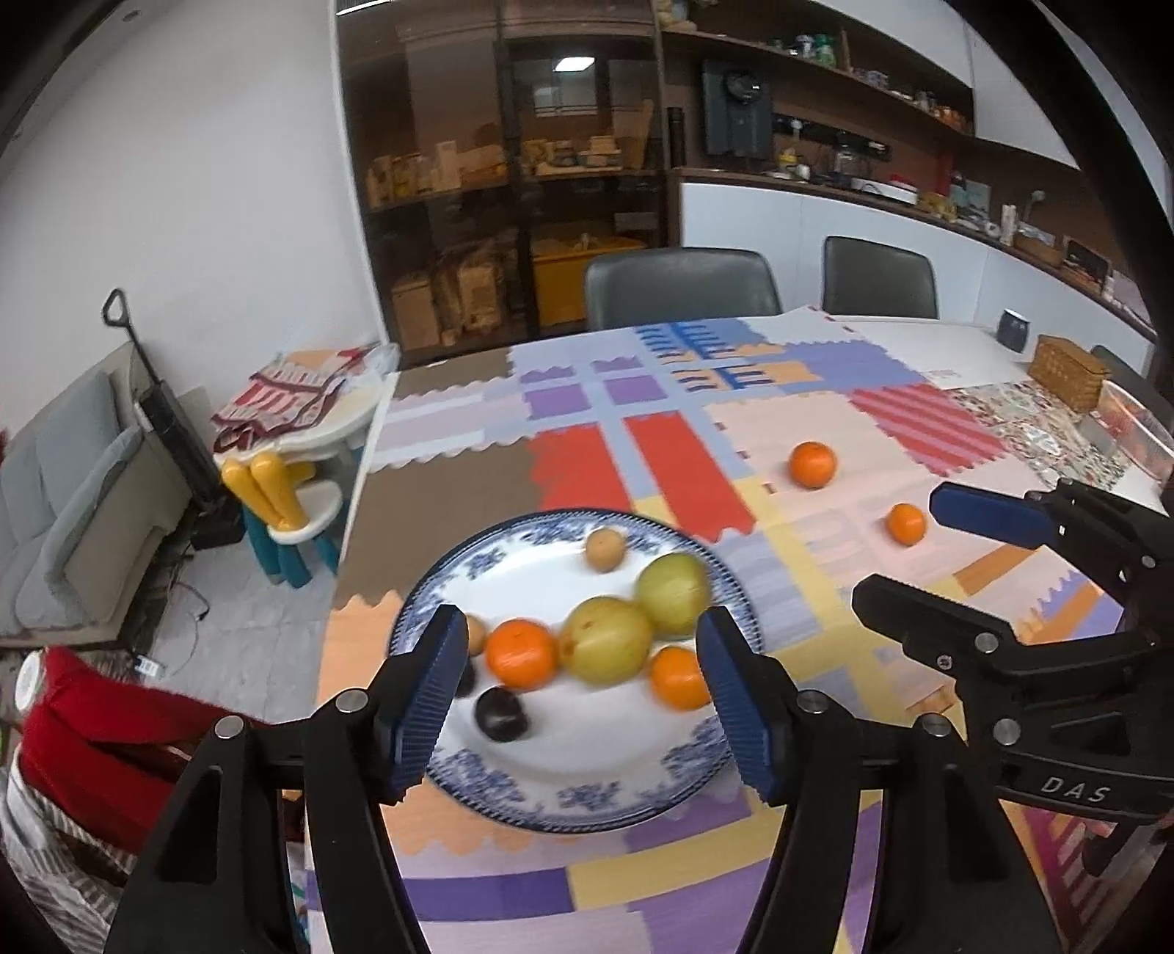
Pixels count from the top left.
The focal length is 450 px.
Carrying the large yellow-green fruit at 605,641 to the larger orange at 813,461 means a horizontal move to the right in the frame.
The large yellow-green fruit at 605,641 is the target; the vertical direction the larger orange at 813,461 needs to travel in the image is down.
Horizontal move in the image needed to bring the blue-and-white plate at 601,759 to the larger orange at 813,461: right.
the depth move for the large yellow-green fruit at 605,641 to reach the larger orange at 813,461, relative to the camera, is farther
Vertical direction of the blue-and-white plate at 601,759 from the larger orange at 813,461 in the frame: down
